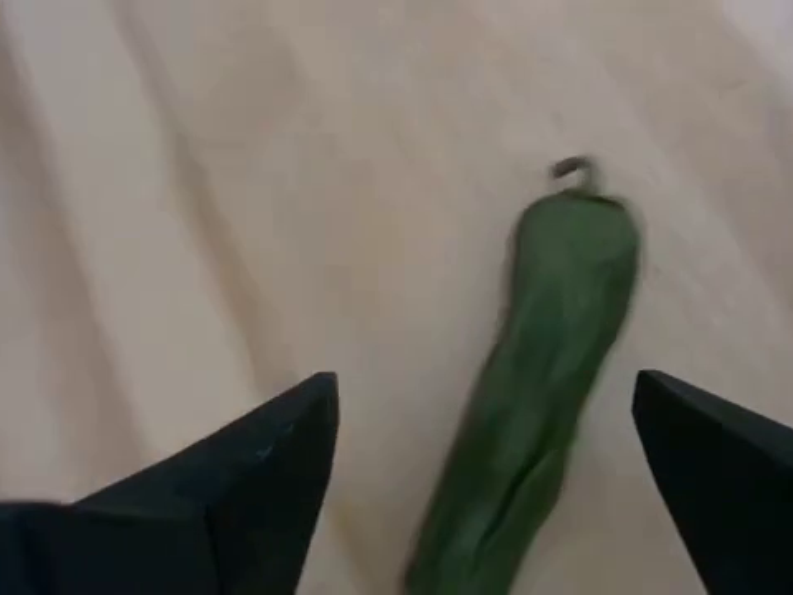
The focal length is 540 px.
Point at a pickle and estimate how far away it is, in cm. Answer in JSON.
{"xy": [539, 372], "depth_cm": 12.8}
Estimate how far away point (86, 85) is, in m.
0.204
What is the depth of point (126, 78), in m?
0.203
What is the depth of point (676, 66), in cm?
18.1
